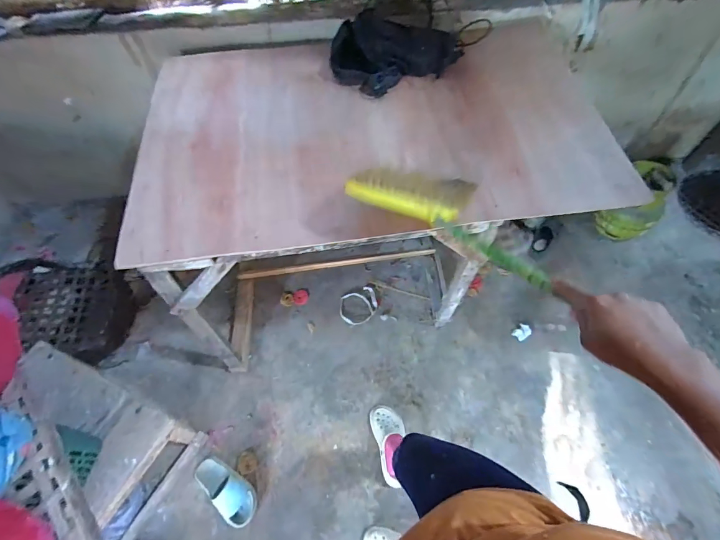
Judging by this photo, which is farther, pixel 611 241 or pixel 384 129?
pixel 611 241

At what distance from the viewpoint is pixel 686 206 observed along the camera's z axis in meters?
1.89

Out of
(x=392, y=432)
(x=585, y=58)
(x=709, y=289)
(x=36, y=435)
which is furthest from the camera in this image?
(x=709, y=289)

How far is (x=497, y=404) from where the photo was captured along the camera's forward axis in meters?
1.40

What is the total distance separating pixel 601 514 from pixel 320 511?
92.0 cm

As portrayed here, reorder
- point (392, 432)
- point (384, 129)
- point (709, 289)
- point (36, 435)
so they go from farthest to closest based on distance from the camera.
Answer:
point (709, 289) → point (392, 432) → point (384, 129) → point (36, 435)

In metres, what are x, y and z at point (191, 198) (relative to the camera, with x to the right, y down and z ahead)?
(-0.413, -0.176, 0.938)

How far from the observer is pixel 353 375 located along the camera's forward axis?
149.3 centimetres

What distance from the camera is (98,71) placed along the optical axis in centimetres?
169.5

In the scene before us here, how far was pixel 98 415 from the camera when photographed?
113.6cm

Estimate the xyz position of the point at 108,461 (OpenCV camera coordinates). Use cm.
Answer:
(-68.3, 52.0, 103.2)

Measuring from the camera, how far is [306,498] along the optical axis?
49.98 inches

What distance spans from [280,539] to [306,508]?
0.384 ft

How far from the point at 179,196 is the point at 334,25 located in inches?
32.52

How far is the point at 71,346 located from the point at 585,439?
6.494ft

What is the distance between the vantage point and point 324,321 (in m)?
1.61

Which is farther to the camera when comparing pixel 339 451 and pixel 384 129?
pixel 339 451

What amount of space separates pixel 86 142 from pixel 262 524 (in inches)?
73.73

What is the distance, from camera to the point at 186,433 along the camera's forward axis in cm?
134.1

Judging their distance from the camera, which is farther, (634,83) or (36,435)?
(634,83)

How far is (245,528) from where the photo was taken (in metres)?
1.26

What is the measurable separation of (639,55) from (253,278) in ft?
6.41

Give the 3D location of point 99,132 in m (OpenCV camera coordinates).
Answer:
(-1.263, -0.666, 1.864)
